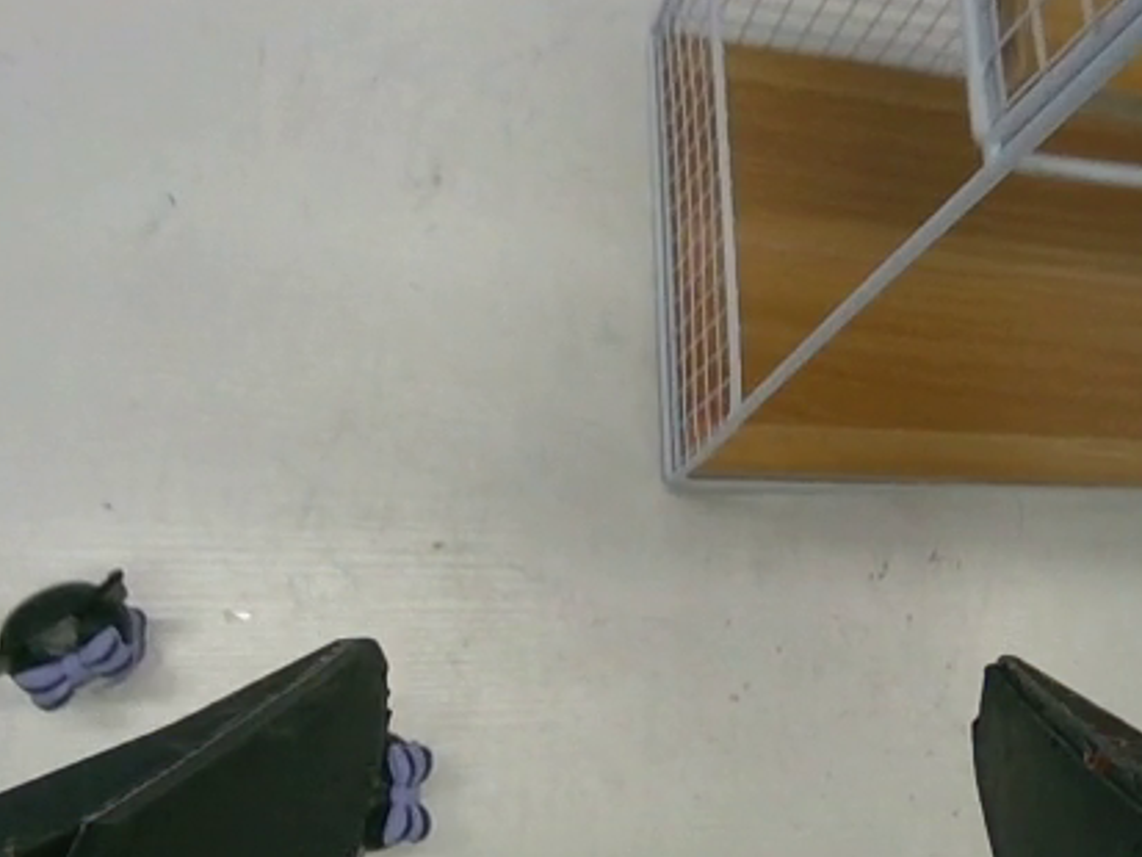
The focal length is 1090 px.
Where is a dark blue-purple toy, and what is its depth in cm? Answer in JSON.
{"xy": [76, 634], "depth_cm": 31.7}
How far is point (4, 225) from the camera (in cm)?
37.4
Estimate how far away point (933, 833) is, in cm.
43.6
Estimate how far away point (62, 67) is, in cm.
39.0
